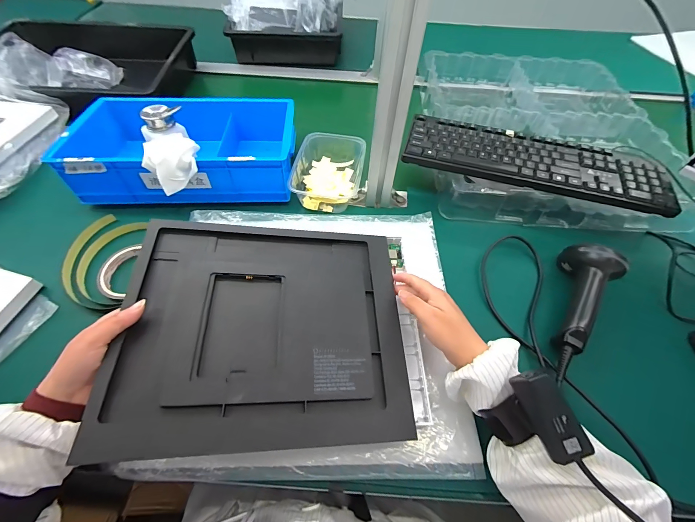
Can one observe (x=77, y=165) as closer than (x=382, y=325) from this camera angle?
No

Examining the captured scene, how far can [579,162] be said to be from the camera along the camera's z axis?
48.1 cm

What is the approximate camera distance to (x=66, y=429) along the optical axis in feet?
0.84

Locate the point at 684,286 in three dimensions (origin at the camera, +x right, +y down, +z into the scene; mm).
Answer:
(506, 38, 458)

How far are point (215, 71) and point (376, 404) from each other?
2.866 feet

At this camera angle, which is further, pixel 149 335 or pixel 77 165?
pixel 77 165

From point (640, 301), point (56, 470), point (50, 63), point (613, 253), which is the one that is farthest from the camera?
point (50, 63)

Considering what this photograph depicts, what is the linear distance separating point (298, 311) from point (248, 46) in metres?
0.75

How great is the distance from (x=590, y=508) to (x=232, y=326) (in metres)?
0.35

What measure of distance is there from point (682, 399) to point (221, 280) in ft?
1.97

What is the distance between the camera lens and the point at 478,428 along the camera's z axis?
13.27 inches

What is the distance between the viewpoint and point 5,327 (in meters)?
0.39

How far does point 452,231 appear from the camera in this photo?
0.51 metres

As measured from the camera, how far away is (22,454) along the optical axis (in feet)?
0.79

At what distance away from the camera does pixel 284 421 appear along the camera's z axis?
28.9 centimetres

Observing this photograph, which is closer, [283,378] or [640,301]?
[283,378]

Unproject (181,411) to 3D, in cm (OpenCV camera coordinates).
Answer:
(-15.1, 13.7, 27.8)

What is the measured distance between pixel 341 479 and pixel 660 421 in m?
0.43

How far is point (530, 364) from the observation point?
1.298 feet

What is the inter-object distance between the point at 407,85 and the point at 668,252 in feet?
1.49

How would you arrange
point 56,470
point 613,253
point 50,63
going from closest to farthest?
1. point 56,470
2. point 613,253
3. point 50,63

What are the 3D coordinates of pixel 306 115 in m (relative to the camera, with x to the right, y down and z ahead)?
(-0.122, -0.437, 0.922)

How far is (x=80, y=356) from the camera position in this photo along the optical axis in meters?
0.27
